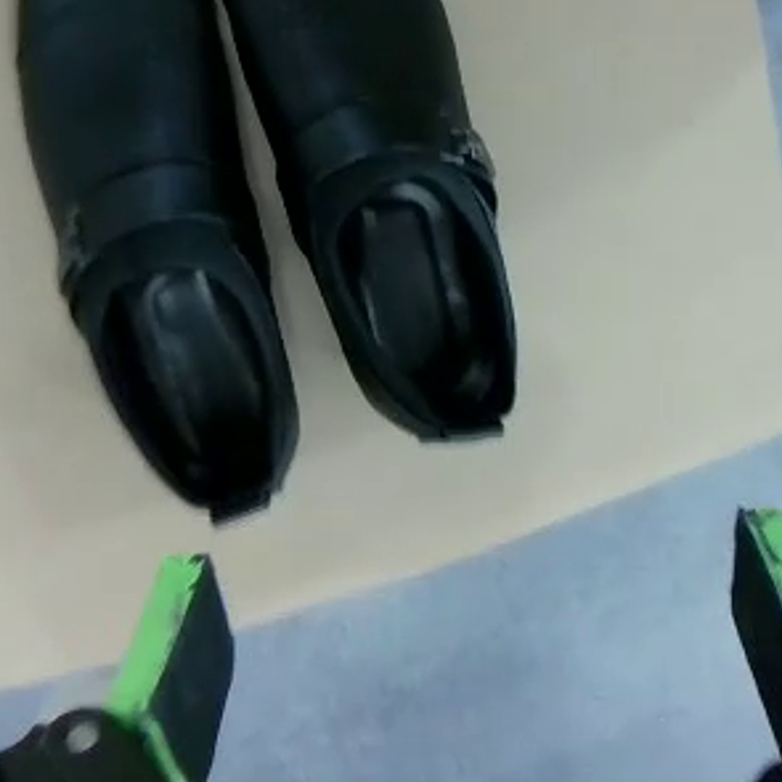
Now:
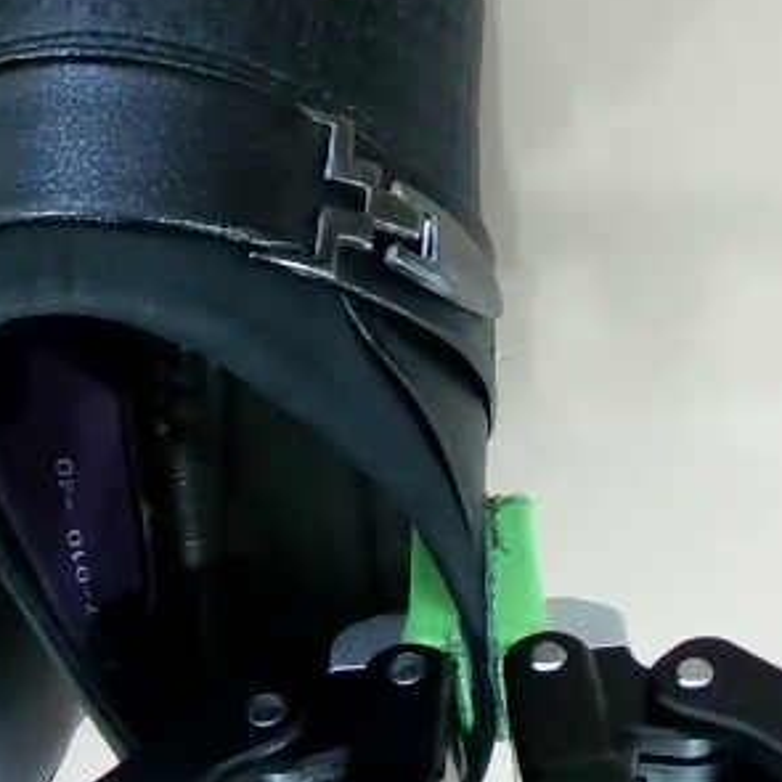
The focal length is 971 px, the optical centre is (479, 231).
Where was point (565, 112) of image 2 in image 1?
[483, 103]
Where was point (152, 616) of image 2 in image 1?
[392, 304]
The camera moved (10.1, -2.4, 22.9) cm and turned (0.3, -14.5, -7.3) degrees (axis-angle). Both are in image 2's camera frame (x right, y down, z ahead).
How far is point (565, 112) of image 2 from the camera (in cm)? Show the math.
Same point in image 1: (483, 103)
Lens distortion: small
Without the rotation = (483, 103) rotated by (-0.3, 14.5, 7.3) degrees = (750, 121)
Disparity in x = 750 - 565 = 185 px
Pixels from centre = 750 - 479 = 271 px
Depth = (focal length · move right - pixels from centre · move ahead) / disparity = (971 · 10.1 - 271 · 22.9) / 185 = (9807.1 - 6205.9) / 185 = 3601.2 / 185 = 19.5 cm
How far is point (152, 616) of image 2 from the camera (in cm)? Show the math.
Same point in image 1: (392, 304)
Lens distortion: too large to triangulate
Depth ≈ 12.5 cm
